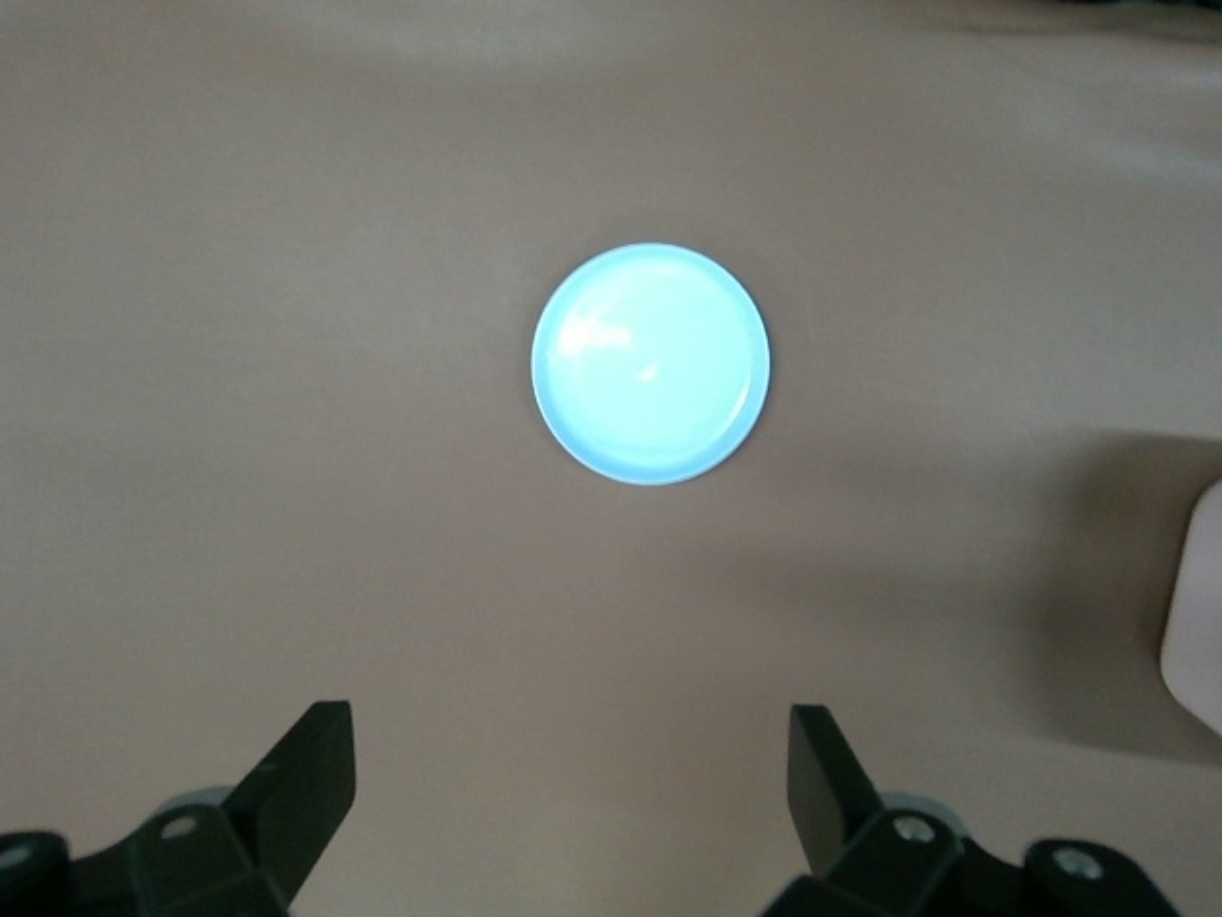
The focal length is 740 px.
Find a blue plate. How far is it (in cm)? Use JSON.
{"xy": [652, 363], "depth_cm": 59.1}
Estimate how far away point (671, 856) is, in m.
0.645
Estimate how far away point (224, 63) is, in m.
0.602
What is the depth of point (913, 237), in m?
0.567
